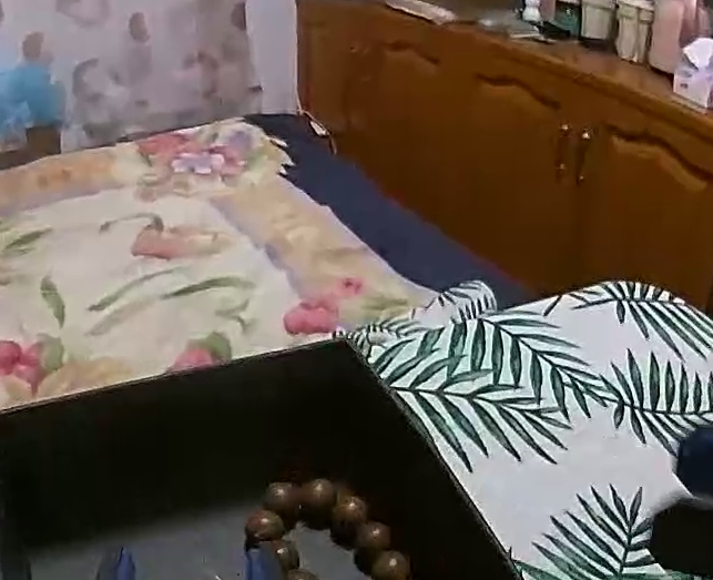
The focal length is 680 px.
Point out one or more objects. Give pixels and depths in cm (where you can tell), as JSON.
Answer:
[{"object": "wooden cabinet", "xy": [580, 164], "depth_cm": 139.4}, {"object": "floral bed", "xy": [24, 285], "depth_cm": 88.4}, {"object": "black open box", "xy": [82, 459], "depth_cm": 20.4}, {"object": "leaf-print cushion", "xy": [580, 360], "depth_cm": 34.7}, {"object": "brown wooden bead bracelet", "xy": [372, 528]}]

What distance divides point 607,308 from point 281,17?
1.984 meters

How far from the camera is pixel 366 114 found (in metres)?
1.987

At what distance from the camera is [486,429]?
294 mm

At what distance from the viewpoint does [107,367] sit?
0.732 metres

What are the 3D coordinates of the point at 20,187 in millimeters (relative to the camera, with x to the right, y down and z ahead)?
(-606, -205, 1146)

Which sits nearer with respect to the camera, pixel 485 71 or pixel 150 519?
pixel 150 519

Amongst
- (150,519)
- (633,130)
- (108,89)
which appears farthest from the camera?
(108,89)

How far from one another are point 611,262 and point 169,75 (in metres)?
1.354

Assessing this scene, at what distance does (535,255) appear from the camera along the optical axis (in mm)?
1572

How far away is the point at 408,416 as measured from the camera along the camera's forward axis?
0.689 ft

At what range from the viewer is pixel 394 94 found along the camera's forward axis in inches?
73.36

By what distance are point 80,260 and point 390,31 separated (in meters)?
1.193

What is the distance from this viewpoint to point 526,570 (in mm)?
232

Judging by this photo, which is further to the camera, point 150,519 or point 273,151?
point 273,151

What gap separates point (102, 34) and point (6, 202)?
928 mm

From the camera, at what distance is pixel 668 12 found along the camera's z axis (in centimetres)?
133.7

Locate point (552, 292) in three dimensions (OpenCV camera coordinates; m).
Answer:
(0.460, -0.006, 1.551)
